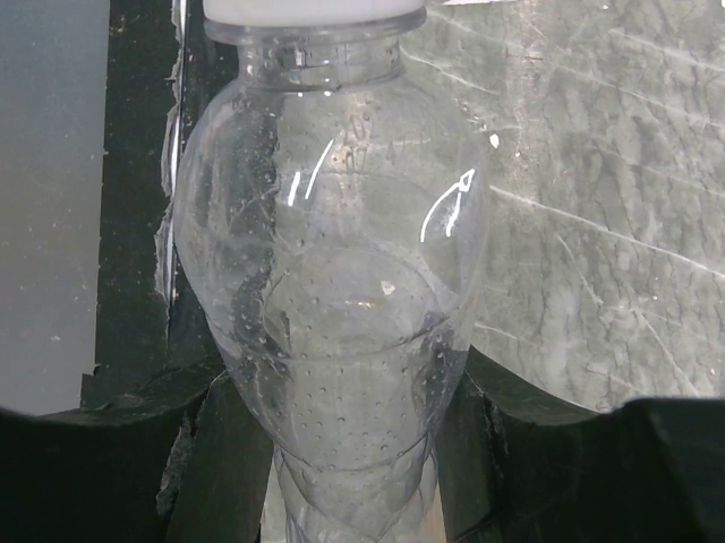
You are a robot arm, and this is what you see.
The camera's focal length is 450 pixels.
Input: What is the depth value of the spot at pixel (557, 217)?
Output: The depth is 250 millimeters.
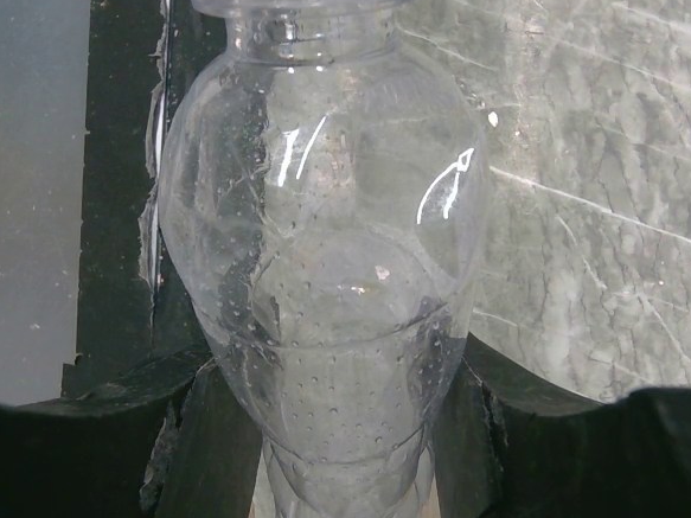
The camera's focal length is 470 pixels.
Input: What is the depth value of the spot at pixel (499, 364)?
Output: The depth is 90 millimeters.
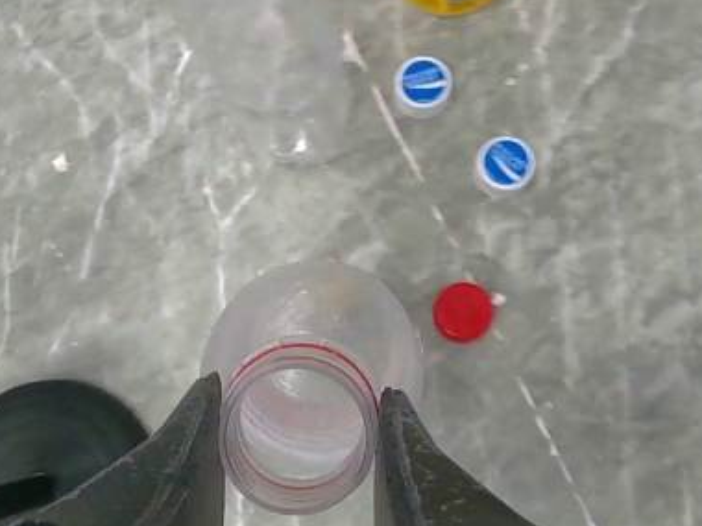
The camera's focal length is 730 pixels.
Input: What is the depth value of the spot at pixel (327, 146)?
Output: The depth is 401 millimeters.
